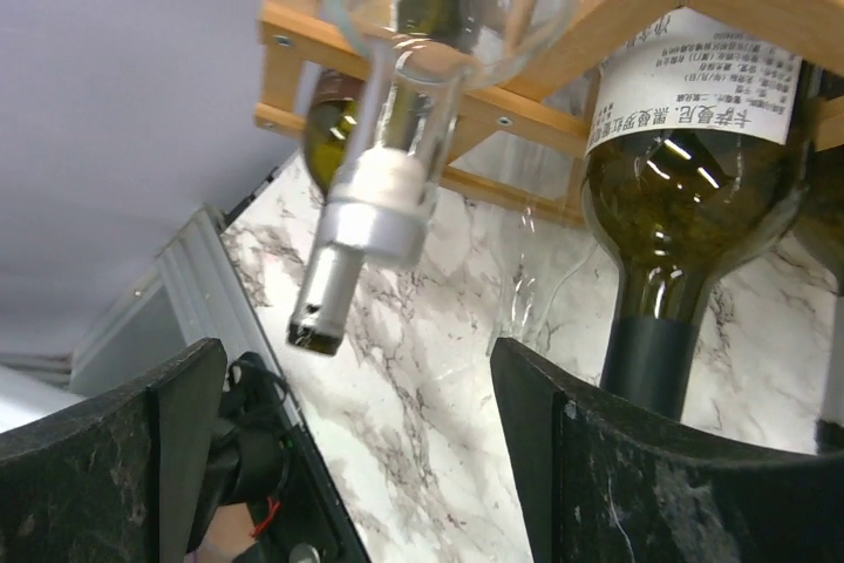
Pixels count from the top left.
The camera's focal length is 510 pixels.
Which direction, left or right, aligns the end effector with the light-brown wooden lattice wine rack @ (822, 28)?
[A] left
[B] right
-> B
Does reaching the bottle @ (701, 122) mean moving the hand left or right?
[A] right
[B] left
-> A
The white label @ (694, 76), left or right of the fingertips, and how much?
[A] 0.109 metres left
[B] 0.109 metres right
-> B
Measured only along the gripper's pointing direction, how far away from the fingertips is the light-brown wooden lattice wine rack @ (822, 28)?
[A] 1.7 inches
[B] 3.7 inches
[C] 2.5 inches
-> C
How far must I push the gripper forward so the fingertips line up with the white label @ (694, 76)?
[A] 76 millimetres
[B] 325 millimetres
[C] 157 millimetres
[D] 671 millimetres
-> A
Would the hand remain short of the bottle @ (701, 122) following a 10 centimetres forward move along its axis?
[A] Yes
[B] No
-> B
